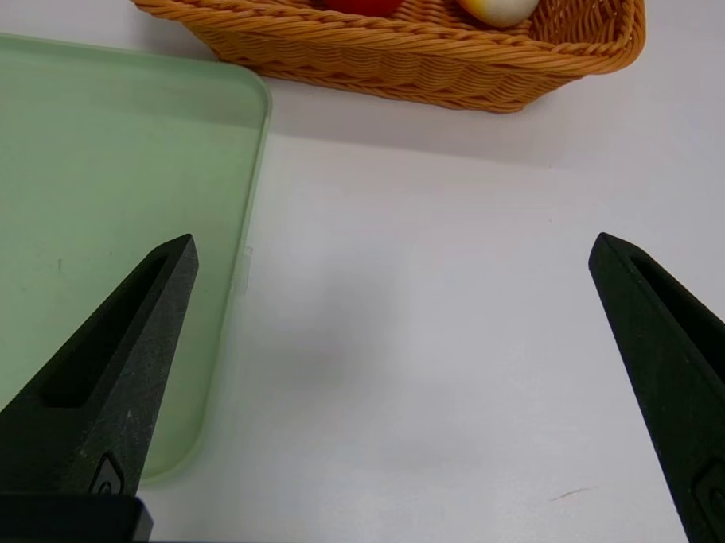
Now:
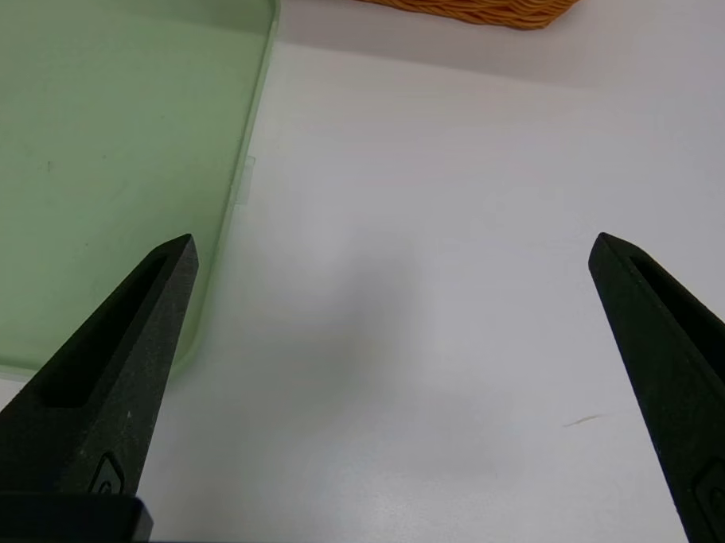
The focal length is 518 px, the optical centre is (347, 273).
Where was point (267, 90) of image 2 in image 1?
[262, 181]
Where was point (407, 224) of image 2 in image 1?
[398, 307]
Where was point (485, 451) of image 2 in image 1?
[480, 528]
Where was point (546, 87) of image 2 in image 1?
[523, 168]
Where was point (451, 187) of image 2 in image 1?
[438, 269]
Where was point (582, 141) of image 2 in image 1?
[560, 219]
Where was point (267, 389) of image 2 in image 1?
[270, 476]
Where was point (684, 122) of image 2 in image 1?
[654, 196]
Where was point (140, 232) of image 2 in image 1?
hidden
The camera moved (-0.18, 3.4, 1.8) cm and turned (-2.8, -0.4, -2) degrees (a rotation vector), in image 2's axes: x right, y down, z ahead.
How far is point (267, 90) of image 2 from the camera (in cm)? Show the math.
Same point in image 1: (262, 181)
Lens distortion: small
Without the rotation = (262, 181) rotated by (2.8, 0.4, 2) degrees = (269, 152)
Shift in y = 152 - 90 = 62 px
Pixels from centre = 152 - 273 = -121 px
Depth = (focal length * move down - pixels from centre * move ahead) / shift = (518 * 3.4 - (-121) * 1.8) / 62 = (1761.2 - (-217.8)) / 62 = 1979 / 62 = 31.9 cm
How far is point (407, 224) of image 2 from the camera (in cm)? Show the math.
Same point in image 1: (398, 307)
Lens distortion: small
Without the rotation = (398, 307) rotated by (2.8, 0.4, 2) degrees = (401, 283)
Shift in y = 283 - 224 = 59 px
Pixels from centre = 283 - 273 = 10 px
Depth = (focal length * move down - pixels from centre * move ahead) / shift = (518 * 3.4 - 10 * 1.8) / 59 = (1761.2 - 18) / 59 = 1743.2 / 59 = 29.5 cm
